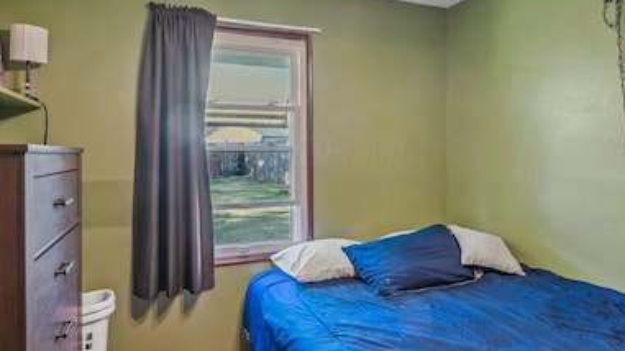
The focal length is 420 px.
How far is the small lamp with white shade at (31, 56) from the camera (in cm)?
208.2
